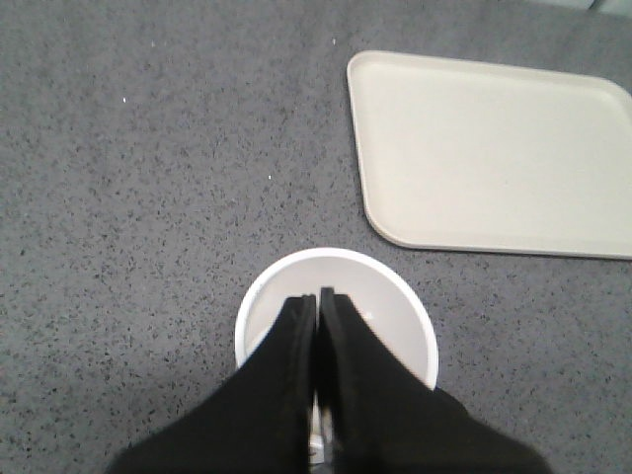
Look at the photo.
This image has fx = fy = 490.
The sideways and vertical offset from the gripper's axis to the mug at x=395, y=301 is 0.042 meters to the right and 0.057 meters down.
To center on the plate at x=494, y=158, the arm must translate right.
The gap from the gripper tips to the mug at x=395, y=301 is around 0.140 meters.
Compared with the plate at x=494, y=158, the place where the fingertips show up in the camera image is lower.
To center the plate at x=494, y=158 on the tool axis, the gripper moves 0.160 meters to the right and 0.031 meters down.
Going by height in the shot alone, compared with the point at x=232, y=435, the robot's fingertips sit higher.
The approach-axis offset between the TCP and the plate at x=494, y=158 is 0.321 meters.
